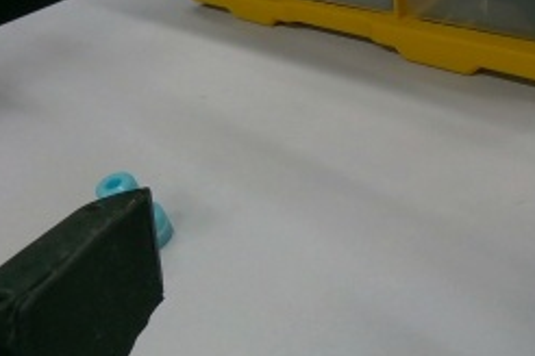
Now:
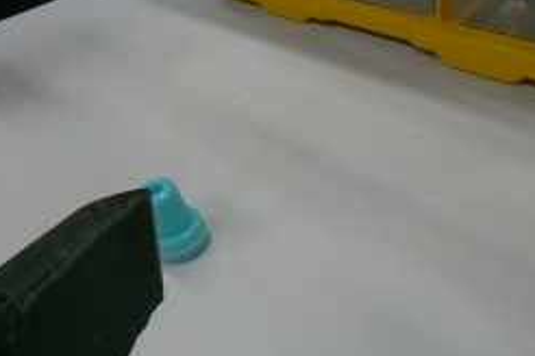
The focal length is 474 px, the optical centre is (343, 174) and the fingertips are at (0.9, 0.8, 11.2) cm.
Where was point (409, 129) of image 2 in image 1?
[370, 121]
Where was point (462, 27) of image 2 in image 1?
[419, 22]
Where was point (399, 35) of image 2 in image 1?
[360, 33]
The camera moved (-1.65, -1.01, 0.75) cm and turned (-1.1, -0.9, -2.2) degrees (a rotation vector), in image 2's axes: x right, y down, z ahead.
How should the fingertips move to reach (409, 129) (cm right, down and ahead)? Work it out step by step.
Match in image 1: (370, 121)
Lens distortion: small
Corrected for the turn = (370, 121) rotated by (1.1, 0.9, 2.2) degrees = (380, 113)
Disparity in x = 380 - 409 = -29 px
Pixels from centre = 380 - 343 = 37 px
Depth = (focal length * move right - pixels from centre * move ahead) / disparity = (474 * (-1.65) - 37 * 0.75) / (-29) = (-782.1 - 27.75) / (-29) = -809.85 / (-29) = 27.9 cm
Right of the camera = (x - centre x) * depth / focal length = (409 - 343) * 27.9 / 474 = 3.9 cm
Down from the camera = (y - centre y) * depth / focal length = (129 - 174) * 27.9 / 474 = -2.6 cm
From the fingertips = (right, down, depth) - fingertips = (3.9, -2.6, 27.9) - (0.9, 0.8, 11.2) = (3.0, -3.4, 16.7) cm
If I closed now, would that point be between the fingertips? no
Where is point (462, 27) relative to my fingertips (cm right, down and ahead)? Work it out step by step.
Match in image 1: (419, 22)
Lens distortion: small
Corrected for the turn = (419, 22) rotated by (1.1, 0.9, 2.2) degrees = (433, 15)
Disparity in x = 433 - 462 = -29 px
Pixels from centre = 433 - 343 = 90 px
Depth = (focal length * move right - pixels from centre * move ahead) / disparity = (474 * (-1.65) - 90 * 0.75) / (-29) = (-782.1 - 67.5) / (-29) = -849.6 / (-29) = 29.3 cm
Right of the camera = (x - centre x) * depth / focal length = (462 - 343) * 29.3 / 474 = 7.4 cm
Down from the camera = (y - centre y) * depth / focal length = (27 - 174) * 29.3 / 474 = -9.1 cm
From the fingertips = (right, down, depth) - fingertips = (7.4, -9.1, 29.3) - (0.9, 0.8, 11.2) = (6.5, -9.9, 18.1) cm
If I closed now, would that point be between the fingertips? no
